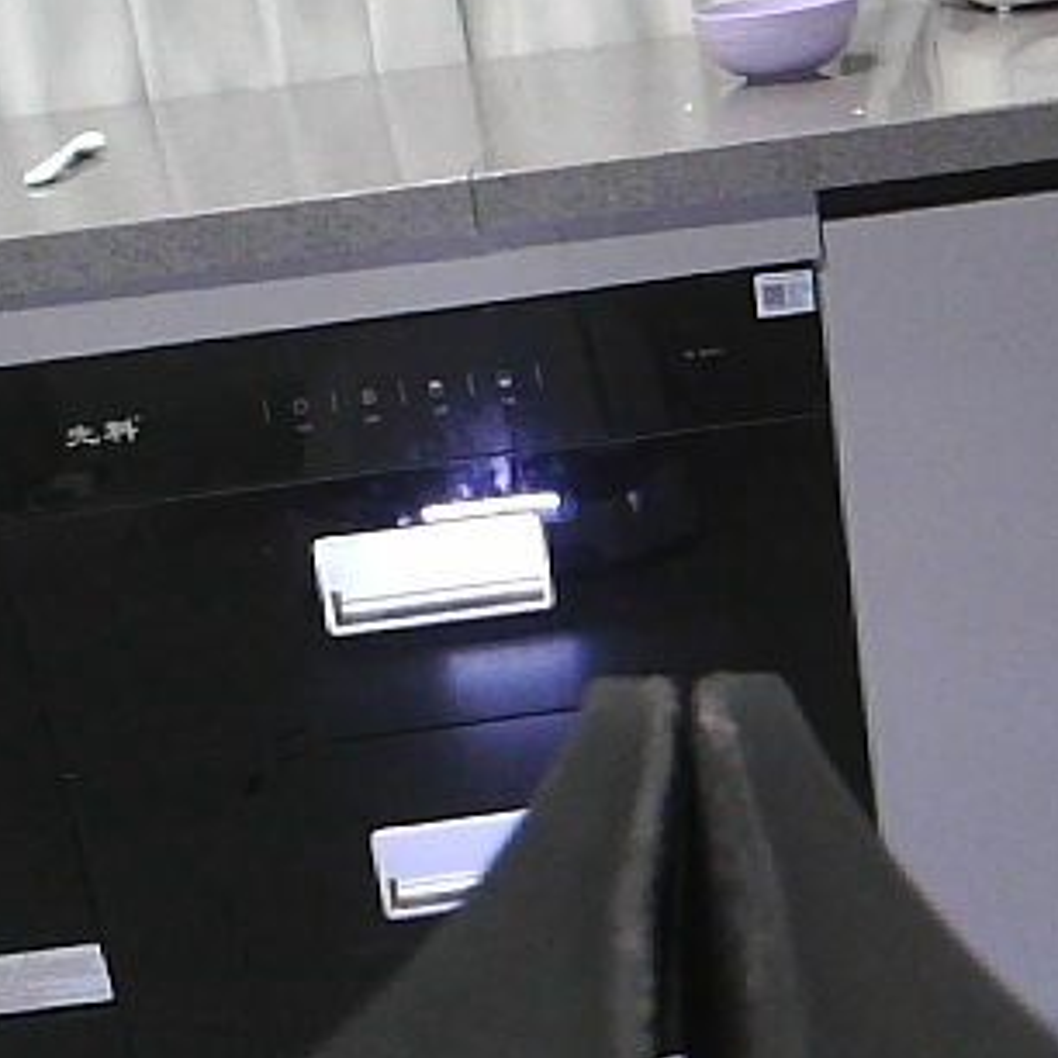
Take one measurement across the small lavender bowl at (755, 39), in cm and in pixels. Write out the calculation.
Actual size ≈ 11.7 cm
Endpoints: (702, 47), (852, 25)
Size in the image = √((852 - 702)² + (47 - 25)²) = 152 px
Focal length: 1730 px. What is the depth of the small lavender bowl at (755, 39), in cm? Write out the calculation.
Distance = focal length · actual size / size in the image = 1730 · 11.7 / 152 = 133.2 cm
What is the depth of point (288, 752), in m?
1.28
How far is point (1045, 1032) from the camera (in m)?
0.08
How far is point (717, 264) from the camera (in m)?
1.17
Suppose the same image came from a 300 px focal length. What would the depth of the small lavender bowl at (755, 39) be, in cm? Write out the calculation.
Distance = focal length · actual size / size in the image = 300 · 11.7 / 152 = 23.1 cm
